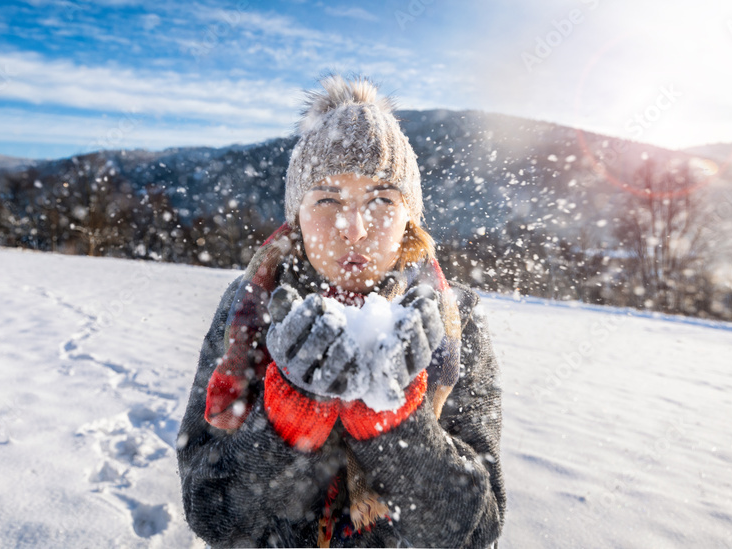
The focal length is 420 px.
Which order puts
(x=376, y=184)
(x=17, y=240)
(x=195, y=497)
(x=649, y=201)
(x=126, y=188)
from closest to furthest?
(x=195, y=497) < (x=376, y=184) < (x=126, y=188) < (x=649, y=201) < (x=17, y=240)

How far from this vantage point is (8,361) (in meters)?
3.97

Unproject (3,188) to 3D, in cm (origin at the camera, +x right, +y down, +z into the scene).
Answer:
(-4483, -1065, 4950)

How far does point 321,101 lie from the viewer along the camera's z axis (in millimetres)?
2033

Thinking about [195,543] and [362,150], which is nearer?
[362,150]

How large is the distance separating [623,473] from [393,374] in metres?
3.11

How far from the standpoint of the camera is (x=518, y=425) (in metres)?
4.00

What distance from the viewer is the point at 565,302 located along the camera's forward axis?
15.2 meters

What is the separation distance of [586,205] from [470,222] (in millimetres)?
66666

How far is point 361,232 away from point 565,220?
1442mm

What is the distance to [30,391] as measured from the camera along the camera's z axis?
3.40 metres

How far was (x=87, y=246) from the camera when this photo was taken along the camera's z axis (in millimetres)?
28982

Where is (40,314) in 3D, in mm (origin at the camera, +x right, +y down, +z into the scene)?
(-5088, 621, 6281)

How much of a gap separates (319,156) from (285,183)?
0.43 m

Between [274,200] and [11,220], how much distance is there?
60210 mm

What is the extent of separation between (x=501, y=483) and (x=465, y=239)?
1.10m

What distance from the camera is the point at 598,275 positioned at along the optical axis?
426 centimetres

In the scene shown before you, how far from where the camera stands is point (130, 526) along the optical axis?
2.14 meters

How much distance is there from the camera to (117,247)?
26926mm

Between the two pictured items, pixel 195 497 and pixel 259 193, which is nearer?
pixel 195 497

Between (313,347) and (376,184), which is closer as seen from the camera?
(313,347)

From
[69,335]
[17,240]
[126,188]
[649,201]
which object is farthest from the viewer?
[17,240]

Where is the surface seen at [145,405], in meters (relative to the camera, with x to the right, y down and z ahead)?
(-1.94, 1.15, 3.58)
